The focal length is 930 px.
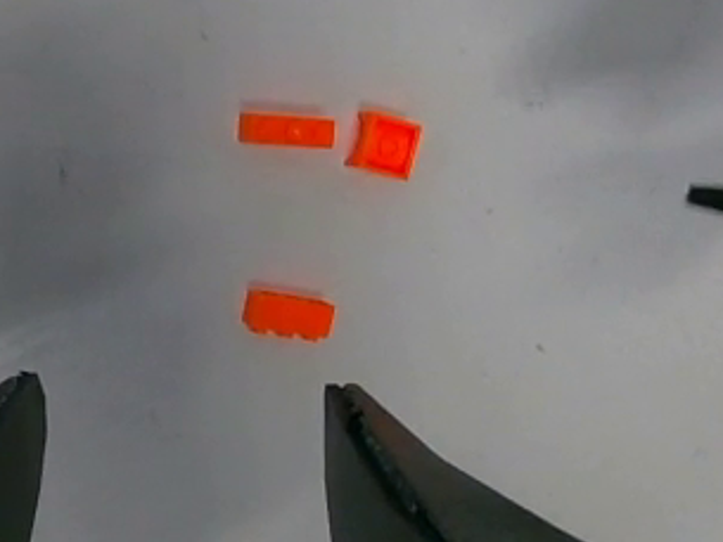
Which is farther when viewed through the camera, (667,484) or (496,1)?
(667,484)

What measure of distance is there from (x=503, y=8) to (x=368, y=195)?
0.068 m

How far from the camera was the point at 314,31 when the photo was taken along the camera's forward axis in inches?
9.85

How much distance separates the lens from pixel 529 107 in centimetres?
29.0

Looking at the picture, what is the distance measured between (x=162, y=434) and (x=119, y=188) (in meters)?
0.069

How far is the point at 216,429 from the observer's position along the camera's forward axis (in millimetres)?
258

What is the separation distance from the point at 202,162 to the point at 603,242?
5.53 inches

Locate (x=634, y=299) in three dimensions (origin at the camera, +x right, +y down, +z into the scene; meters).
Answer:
(0.089, 0.010, 0.326)

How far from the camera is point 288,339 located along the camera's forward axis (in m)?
0.263

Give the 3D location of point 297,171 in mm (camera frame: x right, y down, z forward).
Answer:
(-18, -27, 255)

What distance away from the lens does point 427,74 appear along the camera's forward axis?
270 millimetres

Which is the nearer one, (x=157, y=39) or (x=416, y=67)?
(x=157, y=39)

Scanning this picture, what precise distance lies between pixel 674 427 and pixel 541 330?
7.5cm

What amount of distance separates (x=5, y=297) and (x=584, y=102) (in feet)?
0.603

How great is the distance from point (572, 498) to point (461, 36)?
162 millimetres

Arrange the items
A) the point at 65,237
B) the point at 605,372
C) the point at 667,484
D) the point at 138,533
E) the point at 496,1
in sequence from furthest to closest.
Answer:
the point at 667,484, the point at 605,372, the point at 496,1, the point at 138,533, the point at 65,237

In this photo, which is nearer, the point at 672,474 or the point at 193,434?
the point at 193,434

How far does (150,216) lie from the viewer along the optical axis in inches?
9.31

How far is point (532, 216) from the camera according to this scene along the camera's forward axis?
298 millimetres

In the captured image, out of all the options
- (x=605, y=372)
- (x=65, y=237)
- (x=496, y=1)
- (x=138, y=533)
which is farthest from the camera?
(x=605, y=372)

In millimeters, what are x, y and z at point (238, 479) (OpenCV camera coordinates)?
(-36, 60, 264)

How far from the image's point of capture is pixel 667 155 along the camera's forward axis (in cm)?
32.1

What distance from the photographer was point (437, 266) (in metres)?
0.284
